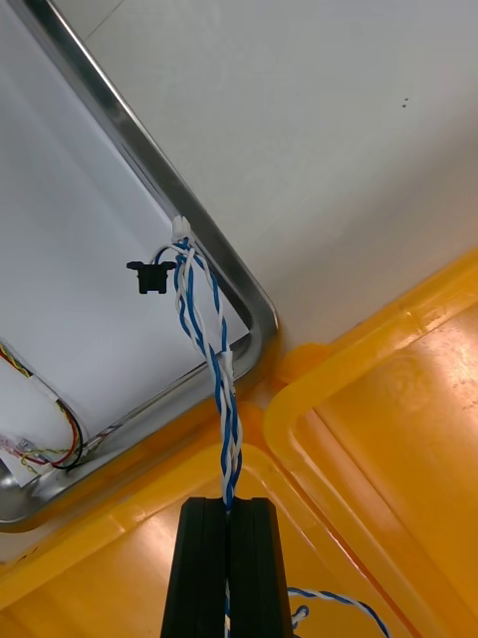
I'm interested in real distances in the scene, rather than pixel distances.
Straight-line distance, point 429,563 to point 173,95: 36 cm.
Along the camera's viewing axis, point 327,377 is 19 cm out.
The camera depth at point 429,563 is 28 cm.
